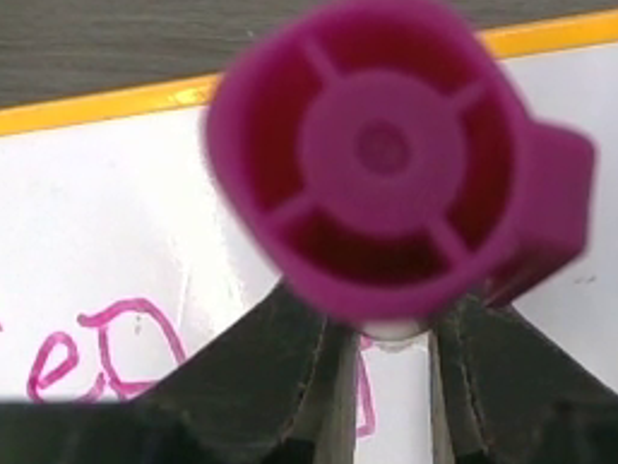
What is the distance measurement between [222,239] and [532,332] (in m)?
0.11

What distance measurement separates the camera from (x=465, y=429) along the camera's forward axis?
74 mm

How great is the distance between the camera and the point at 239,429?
76mm

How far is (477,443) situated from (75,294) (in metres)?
0.16

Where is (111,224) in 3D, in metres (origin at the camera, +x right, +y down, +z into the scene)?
(-0.042, -0.002, 0.210)

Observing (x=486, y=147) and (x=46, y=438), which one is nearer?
(x=46, y=438)

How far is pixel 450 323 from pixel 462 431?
0.03 m

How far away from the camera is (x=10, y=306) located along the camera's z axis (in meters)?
0.23

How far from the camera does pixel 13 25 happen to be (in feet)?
1.45

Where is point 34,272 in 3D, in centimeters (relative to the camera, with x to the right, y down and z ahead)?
(-6.1, 0.9, 22.0)

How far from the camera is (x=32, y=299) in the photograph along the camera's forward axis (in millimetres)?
222

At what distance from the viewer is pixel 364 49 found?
0.239 ft

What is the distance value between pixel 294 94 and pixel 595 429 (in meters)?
0.04

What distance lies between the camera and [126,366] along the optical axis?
22.0 cm

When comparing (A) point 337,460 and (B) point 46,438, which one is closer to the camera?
(B) point 46,438

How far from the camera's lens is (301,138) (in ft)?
0.24

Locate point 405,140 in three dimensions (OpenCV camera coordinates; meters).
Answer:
(0.008, -0.007, 0.074)

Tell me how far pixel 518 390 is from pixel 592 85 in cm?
10.2

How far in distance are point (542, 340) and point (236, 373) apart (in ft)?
0.10

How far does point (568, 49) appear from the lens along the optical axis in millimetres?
171
